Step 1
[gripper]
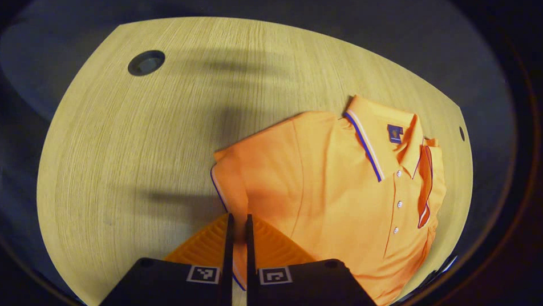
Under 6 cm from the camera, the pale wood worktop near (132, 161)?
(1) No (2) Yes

1

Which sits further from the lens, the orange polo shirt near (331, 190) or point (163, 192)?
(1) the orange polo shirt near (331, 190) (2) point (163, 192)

1

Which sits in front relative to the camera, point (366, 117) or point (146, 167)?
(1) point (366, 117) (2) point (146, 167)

2

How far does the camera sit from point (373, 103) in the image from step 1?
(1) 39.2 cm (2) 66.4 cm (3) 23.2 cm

3

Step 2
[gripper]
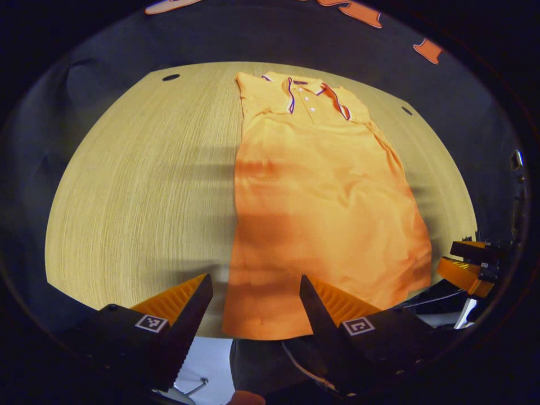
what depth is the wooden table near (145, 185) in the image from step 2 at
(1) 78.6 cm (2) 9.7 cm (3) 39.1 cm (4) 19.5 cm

4

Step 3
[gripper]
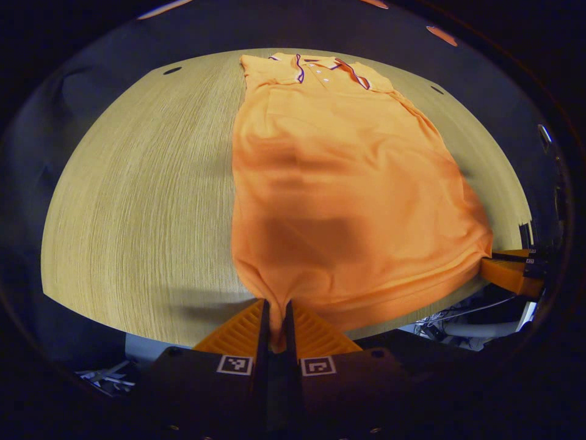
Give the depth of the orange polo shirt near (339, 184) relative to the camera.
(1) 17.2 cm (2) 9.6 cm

1

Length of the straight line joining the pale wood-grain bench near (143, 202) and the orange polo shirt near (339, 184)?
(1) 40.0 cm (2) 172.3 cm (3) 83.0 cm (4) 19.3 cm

4

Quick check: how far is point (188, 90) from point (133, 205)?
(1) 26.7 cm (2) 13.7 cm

1

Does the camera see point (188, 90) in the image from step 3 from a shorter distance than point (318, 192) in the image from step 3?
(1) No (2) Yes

1

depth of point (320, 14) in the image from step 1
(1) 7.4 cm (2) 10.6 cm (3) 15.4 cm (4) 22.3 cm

4

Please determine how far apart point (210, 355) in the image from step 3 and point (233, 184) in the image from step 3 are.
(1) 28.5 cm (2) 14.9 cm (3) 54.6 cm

2

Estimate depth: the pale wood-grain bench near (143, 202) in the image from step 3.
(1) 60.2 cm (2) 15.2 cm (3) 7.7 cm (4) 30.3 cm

2

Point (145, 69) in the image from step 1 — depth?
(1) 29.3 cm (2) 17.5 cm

2

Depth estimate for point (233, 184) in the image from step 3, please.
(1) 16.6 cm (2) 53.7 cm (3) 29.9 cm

1

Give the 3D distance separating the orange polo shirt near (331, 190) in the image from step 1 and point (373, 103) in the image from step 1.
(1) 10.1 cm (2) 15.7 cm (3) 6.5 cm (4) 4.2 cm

2

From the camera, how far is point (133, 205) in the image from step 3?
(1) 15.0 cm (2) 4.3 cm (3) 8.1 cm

1

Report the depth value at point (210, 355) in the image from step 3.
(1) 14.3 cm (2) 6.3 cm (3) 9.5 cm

2

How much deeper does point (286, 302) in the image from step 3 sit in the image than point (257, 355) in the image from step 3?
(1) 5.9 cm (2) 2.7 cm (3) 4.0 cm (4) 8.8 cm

1

